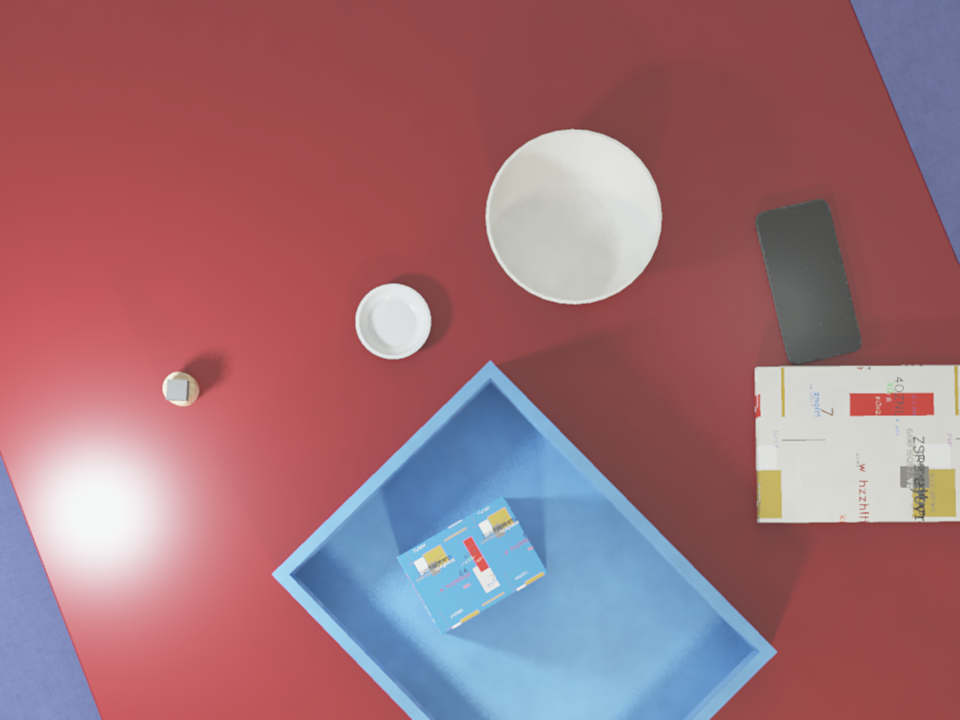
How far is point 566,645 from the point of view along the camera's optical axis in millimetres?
2672

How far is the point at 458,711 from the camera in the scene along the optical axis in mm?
2667

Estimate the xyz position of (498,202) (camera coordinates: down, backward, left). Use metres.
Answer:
(-0.159, -2.677, -0.019)

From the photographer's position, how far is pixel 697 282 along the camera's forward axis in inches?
106.41

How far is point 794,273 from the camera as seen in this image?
2694 millimetres

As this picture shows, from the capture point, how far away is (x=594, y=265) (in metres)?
2.698

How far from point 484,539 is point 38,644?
0.997 metres

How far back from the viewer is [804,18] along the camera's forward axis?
2724mm

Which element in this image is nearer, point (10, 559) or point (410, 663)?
point (410, 663)

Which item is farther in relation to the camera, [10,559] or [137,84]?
[10,559]

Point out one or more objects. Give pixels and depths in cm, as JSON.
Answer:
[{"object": "bowl", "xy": [573, 216], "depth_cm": 270.5}, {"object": "block", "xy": [177, 390], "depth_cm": 264.3}]

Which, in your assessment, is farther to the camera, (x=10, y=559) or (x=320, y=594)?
(x=10, y=559)

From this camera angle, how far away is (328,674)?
267.5 centimetres

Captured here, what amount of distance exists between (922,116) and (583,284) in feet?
3.004

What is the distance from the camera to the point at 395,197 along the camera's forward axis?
2713 millimetres

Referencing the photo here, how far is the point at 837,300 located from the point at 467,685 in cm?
53.9

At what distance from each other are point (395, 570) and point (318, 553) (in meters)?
0.080

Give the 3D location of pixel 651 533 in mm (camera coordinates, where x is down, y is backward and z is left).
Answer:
(170, -2608, -168)
